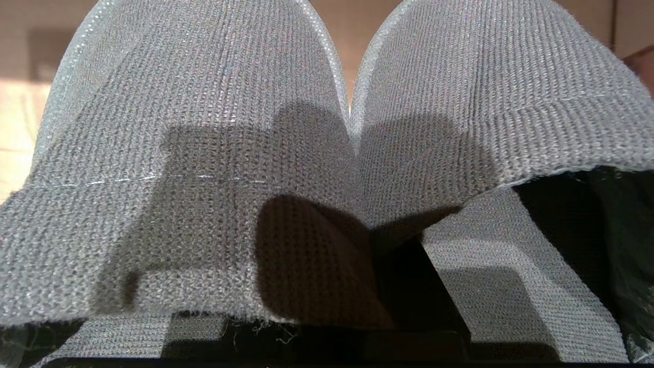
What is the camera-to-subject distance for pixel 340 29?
1.660 ft

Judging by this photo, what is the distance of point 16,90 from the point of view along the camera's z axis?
1.836 ft

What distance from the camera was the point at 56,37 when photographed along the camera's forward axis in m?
0.56

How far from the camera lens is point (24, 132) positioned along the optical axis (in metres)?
0.56

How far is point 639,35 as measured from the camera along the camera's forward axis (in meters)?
0.54

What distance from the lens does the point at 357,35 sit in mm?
505

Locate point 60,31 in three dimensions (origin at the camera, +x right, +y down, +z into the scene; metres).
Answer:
(-0.460, -0.262, 0.561)

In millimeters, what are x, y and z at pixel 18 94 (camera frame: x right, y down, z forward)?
(-531, -153, 560)

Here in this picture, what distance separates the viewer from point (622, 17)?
56.5cm

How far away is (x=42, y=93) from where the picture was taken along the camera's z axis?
1.838ft

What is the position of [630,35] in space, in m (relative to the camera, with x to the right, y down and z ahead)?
(0.511, -0.252, 0.551)

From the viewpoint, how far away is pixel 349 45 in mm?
500
